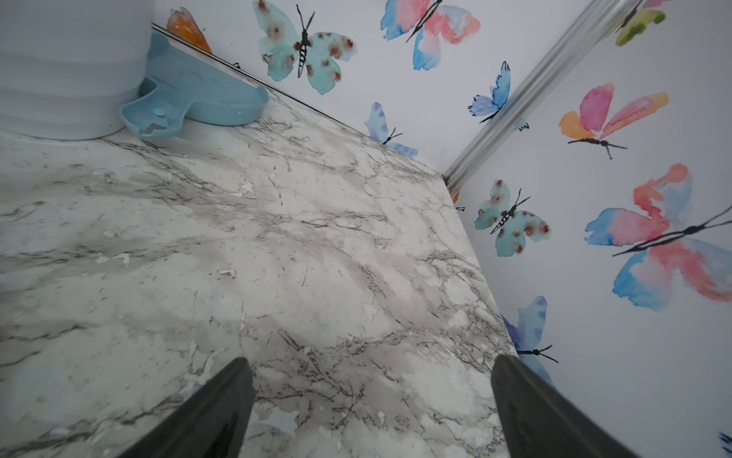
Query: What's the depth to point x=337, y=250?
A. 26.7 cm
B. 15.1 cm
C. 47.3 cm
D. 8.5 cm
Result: A
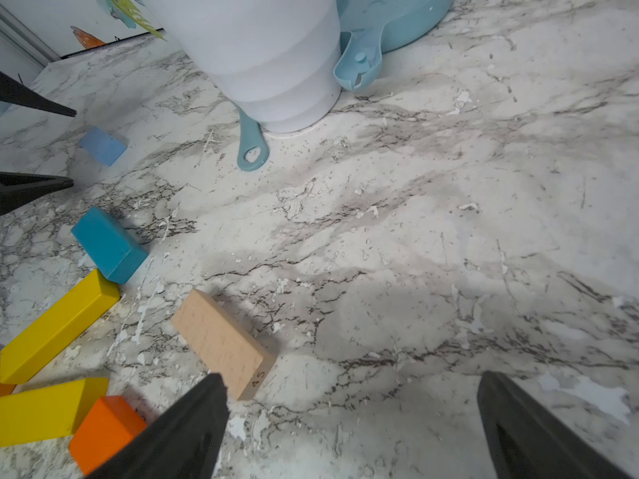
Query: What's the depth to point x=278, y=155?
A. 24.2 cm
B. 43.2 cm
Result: A
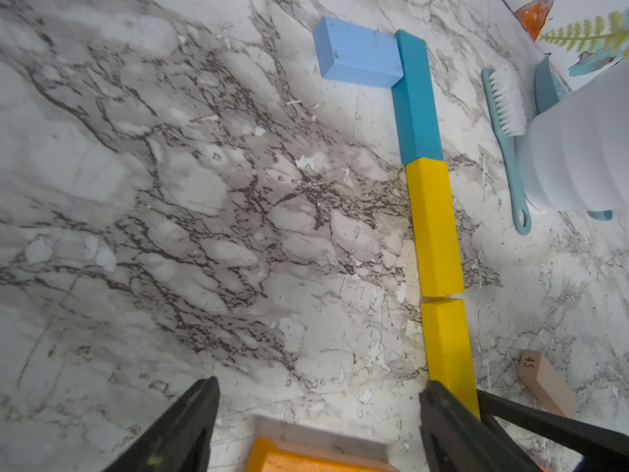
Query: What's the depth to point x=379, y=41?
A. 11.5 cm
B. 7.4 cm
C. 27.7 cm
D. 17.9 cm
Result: D
